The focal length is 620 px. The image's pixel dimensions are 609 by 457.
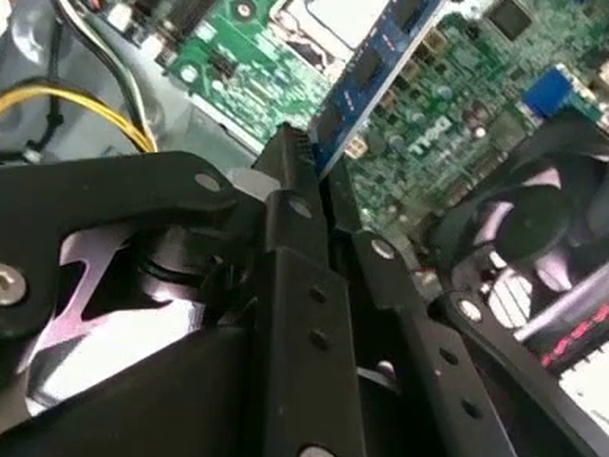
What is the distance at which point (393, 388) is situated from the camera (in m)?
0.098

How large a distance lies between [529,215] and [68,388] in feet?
0.652

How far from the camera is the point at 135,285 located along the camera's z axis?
10.9 centimetres

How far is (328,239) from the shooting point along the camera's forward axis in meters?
0.134

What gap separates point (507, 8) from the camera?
0.313 meters

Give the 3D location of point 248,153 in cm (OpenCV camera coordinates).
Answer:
(-3.1, -4.2, 34.6)

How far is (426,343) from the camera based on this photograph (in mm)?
99

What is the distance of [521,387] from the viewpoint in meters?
0.110

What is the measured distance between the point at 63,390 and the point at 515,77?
0.266m

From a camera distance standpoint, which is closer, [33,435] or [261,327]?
[33,435]

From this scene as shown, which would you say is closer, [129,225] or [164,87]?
[129,225]

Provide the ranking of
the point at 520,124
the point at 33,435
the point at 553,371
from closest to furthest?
the point at 33,435 → the point at 553,371 → the point at 520,124

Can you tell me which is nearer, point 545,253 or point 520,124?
point 545,253

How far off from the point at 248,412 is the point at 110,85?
0.932 ft

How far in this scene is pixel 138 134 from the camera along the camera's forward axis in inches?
12.34

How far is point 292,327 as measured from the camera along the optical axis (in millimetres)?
85

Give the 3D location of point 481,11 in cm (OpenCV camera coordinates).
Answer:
(8.8, -10.8, 31.3)

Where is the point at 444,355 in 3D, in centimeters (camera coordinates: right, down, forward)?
(2.2, 2.0, 10.0)

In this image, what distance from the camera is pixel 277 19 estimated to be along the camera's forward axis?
11.92 inches

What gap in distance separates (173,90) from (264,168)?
7.68 inches

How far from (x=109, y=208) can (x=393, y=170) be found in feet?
0.903

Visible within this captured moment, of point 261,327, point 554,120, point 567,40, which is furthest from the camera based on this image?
point 567,40

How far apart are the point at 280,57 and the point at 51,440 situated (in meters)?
0.278
